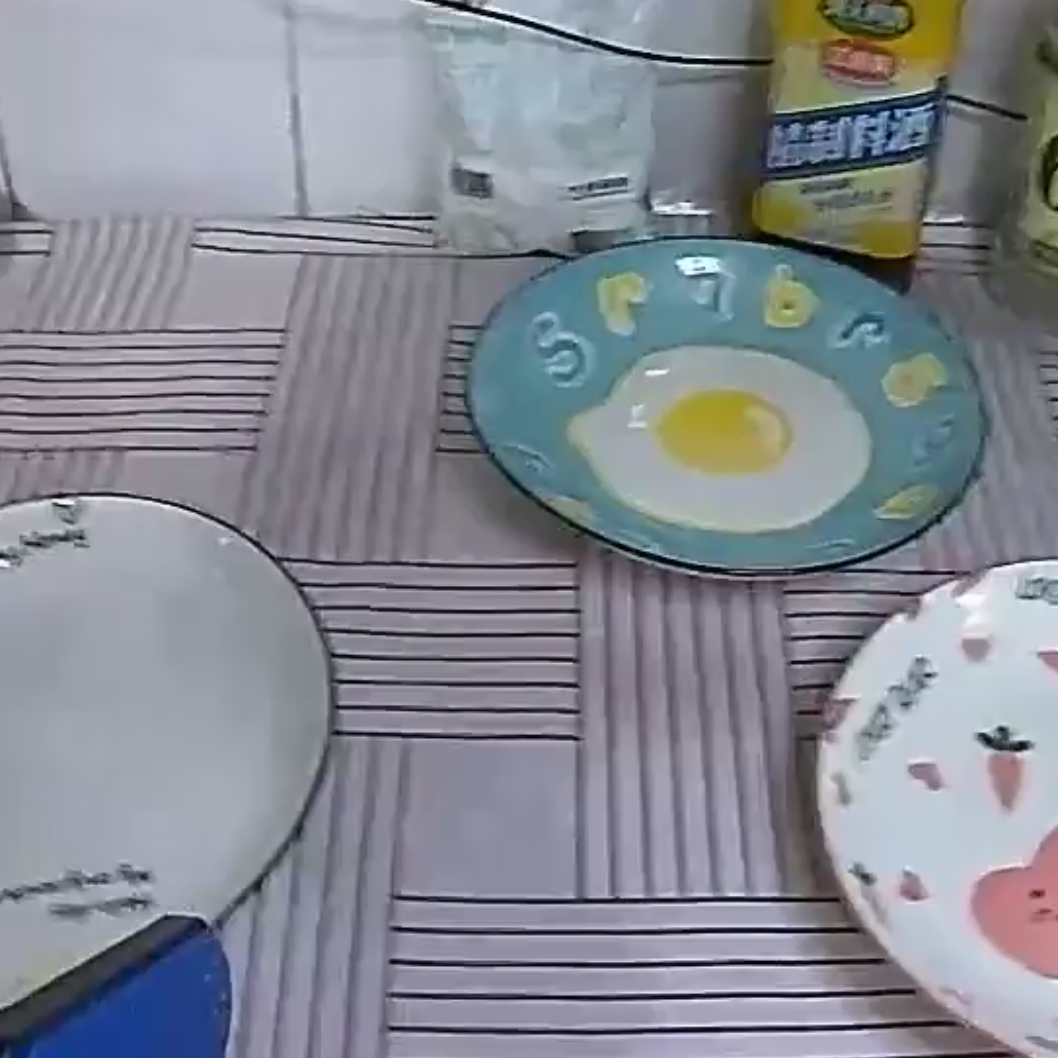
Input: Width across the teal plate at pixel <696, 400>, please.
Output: 0.194m.
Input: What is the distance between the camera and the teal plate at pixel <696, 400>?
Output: 0.571m.
